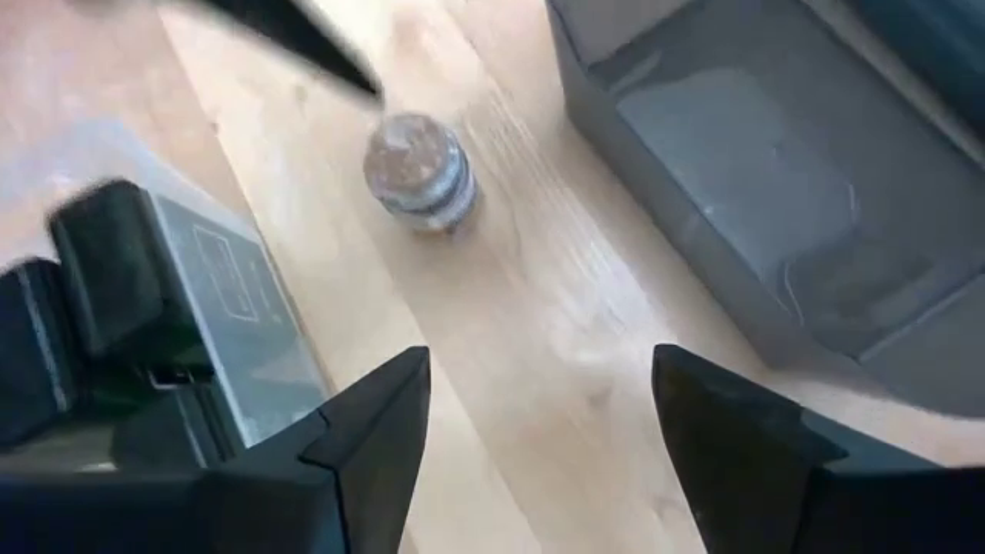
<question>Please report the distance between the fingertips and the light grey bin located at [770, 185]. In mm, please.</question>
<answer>168</answer>
